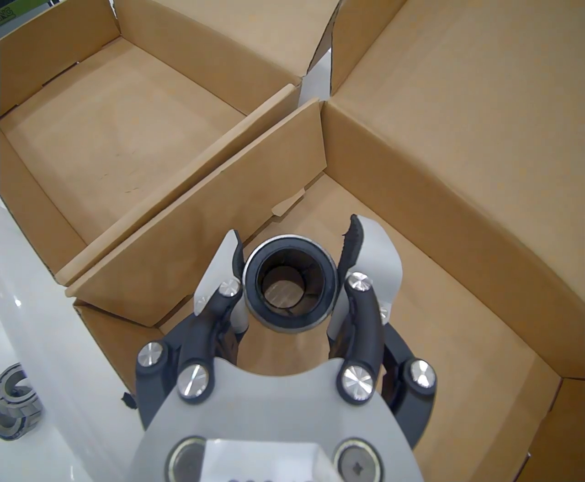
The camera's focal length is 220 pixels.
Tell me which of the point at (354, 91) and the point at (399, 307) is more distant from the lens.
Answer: point at (399, 307)
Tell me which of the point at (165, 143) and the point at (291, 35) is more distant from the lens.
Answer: point at (165, 143)
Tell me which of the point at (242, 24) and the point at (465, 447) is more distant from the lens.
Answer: point at (242, 24)
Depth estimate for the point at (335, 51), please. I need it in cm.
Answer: 12.8
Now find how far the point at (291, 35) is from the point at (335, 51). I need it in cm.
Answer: 7.8
